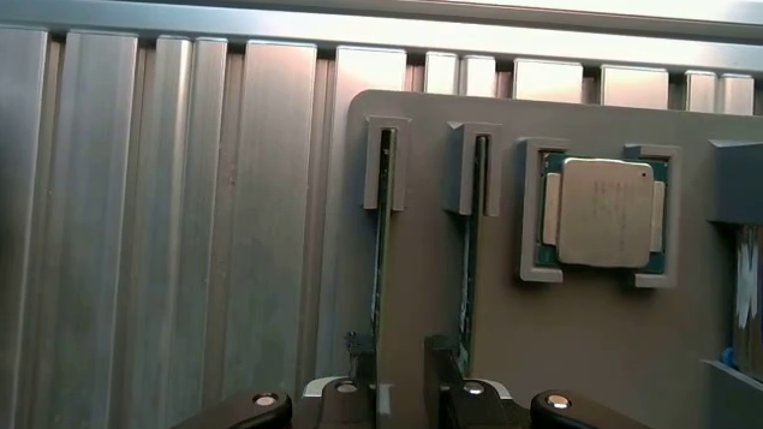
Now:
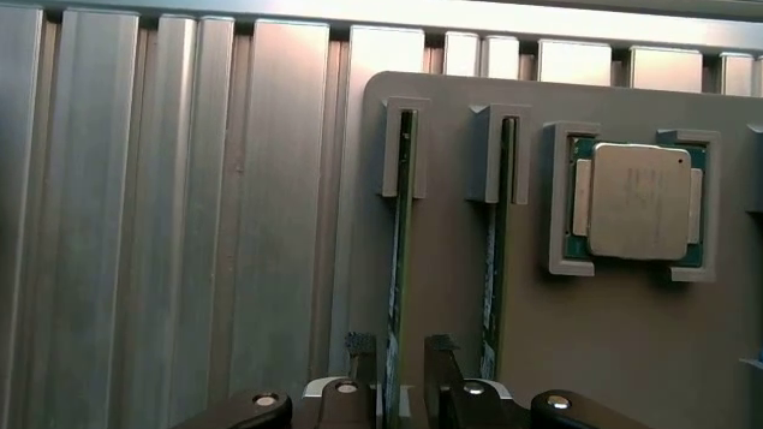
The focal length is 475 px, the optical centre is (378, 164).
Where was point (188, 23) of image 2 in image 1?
[183, 44]
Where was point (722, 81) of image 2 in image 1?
[687, 97]
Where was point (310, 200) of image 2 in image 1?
[299, 210]
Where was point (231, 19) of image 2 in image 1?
[224, 40]
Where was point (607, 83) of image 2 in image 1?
[578, 100]
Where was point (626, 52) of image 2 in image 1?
[597, 70]
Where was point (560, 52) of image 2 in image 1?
[534, 70]
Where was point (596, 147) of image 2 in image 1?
[565, 161]
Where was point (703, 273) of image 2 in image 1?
[665, 279]
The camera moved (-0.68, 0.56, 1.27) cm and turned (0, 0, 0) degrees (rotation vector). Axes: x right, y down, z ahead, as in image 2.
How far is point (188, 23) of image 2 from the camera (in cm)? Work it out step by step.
In image 1: (183, 44)
Lens distortion: small
Without the rotation = (183, 44) rotated by (0, 0, 0) degrees = (183, 44)
Shift in y = 44 − 23 = 21 px
Pixels from centre = 44 − 164 = -120 px
Depth = (focal length × move down − pixels from centre × move ahead) / shift = (475 × 0.56 − (-120) × 1.27) / 21 = (266 − (-152.4)) / 21 = 418.4 / 21 = 19.9 cm
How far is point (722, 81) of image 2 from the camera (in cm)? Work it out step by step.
In image 1: (687, 97)
Lens distortion: small
Without the rotation = (687, 97) rotated by (0, 0, 0) degrees = (687, 97)
Shift in x = 687 − 722 = -35 px
Pixels from centre = 687 − 378 = 309 px
Depth = (focal length × move right − pixels from centre × move ahead) / shift = (475 × (-0.68) − 309 × 1.27) / (-35) = (-323 − 392.43) / (-35) = -715.43 / (-35) = 20.4 cm
